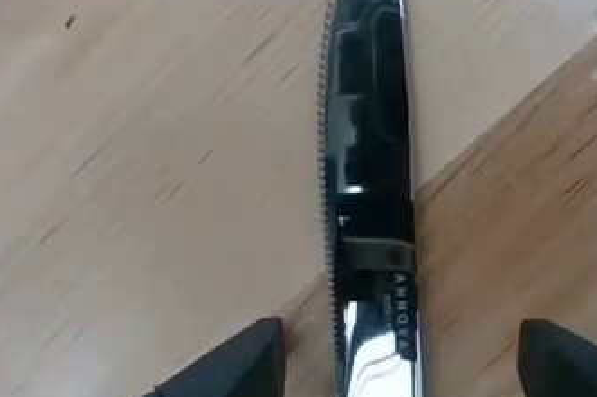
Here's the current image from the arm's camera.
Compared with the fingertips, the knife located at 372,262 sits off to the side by 0.008 m left.
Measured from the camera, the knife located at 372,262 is 0.094 m away.
